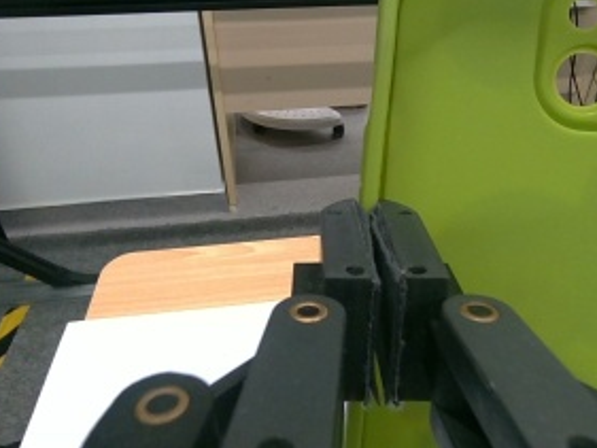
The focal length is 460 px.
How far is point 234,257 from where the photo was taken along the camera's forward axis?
41.3cm

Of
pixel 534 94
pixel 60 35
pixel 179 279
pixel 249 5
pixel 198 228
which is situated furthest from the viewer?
pixel 198 228

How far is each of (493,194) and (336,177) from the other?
59.59 inches

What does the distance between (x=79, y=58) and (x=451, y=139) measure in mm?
1262

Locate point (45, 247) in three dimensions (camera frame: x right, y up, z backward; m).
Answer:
(-0.747, -0.068, -1.391)

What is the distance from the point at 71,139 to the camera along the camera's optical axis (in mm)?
1311

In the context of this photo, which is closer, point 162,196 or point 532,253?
point 532,253

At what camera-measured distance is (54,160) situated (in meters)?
1.34

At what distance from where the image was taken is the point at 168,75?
4.061 feet

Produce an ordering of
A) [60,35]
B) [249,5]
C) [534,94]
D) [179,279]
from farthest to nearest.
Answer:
[60,35] > [249,5] > [179,279] > [534,94]

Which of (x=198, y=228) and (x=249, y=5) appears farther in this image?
(x=198, y=228)

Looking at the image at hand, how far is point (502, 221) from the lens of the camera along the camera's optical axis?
158mm

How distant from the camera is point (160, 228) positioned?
144.8 cm

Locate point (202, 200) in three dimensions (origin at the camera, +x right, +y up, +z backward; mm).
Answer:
(-306, 76, -1494)

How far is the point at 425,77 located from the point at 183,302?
0.28 metres

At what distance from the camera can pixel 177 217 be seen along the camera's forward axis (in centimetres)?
148.9

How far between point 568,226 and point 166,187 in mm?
1394

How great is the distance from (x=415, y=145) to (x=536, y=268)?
0.201 feet

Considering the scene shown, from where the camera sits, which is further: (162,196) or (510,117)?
(162,196)

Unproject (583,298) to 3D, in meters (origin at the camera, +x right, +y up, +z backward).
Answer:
(0.100, -0.026, -0.158)

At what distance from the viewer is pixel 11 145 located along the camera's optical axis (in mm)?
1300

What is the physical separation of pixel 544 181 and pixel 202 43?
1193mm

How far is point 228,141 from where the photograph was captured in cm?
138.4
